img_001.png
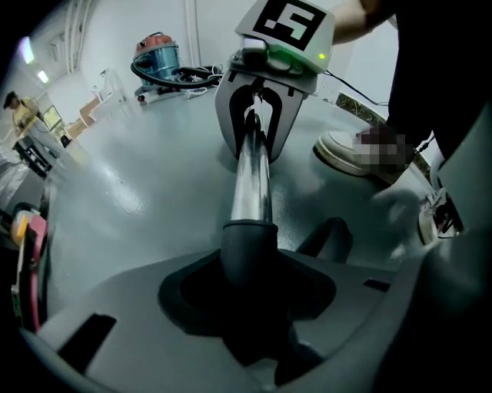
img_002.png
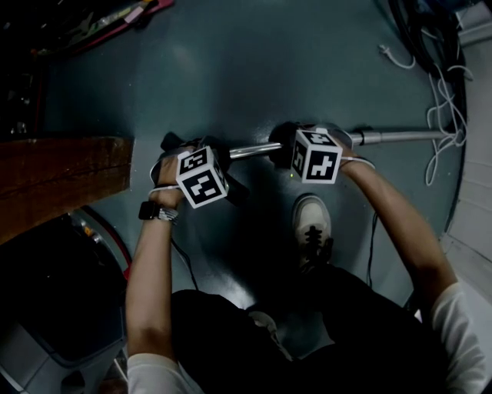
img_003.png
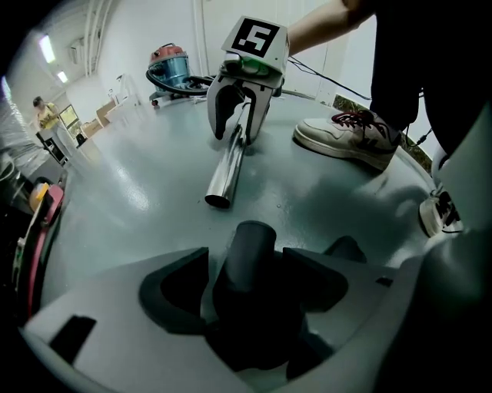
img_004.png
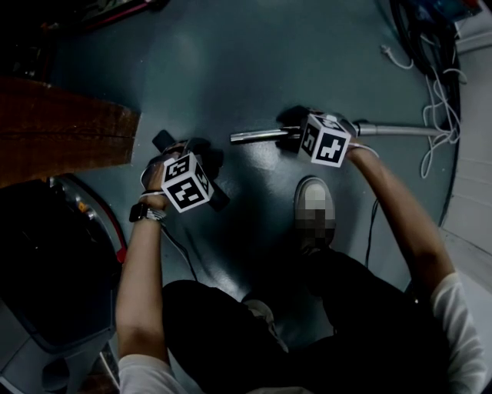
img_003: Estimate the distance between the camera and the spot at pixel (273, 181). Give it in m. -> Approx. 0.172 metres.
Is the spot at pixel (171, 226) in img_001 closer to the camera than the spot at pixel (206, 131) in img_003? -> Yep.
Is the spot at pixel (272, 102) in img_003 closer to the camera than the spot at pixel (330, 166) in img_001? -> Nope.
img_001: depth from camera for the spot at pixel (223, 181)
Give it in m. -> Approx. 0.167 metres.
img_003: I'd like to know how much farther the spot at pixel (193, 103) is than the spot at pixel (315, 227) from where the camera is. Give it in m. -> Approx. 0.373 metres.
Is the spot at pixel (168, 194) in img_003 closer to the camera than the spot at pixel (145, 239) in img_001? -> Nope.
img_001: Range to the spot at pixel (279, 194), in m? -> Approx. 0.161 metres.
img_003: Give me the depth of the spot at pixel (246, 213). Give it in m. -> Approx. 0.140 metres.
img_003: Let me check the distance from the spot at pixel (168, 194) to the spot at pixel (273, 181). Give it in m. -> Approx. 0.160 metres.
